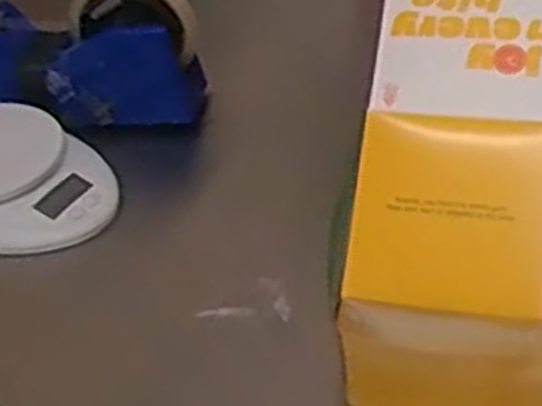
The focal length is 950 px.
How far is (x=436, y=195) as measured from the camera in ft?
1.38

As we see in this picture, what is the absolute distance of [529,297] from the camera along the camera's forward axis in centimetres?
39.8

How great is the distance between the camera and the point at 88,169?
2.184ft

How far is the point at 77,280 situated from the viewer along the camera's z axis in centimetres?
103.8

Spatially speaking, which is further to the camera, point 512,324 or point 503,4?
point 503,4

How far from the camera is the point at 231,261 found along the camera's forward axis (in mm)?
1062

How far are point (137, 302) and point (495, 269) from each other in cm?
70.2

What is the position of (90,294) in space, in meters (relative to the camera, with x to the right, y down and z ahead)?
(-0.195, 0.099, 1.049)

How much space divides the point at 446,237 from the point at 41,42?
1.361ft

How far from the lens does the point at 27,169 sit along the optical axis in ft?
2.15

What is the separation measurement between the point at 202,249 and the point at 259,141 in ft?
0.44

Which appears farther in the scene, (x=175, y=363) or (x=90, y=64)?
(x=175, y=363)

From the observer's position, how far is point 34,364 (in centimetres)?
107.2

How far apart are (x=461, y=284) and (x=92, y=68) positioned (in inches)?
15.38

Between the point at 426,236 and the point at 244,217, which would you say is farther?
the point at 244,217

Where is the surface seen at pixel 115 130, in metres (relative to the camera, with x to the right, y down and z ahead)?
(-0.116, -0.055, 0.720)

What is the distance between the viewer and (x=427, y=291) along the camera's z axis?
41.3cm

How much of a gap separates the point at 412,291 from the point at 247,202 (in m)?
0.65

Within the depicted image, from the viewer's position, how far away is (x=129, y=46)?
27.44 inches

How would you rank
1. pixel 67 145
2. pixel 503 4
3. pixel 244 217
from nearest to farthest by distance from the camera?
1. pixel 503 4
2. pixel 67 145
3. pixel 244 217

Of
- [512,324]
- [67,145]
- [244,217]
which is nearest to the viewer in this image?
[512,324]

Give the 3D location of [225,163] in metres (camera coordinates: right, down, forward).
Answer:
(-0.049, -0.044, 1.039)

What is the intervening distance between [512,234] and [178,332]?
70.4 cm
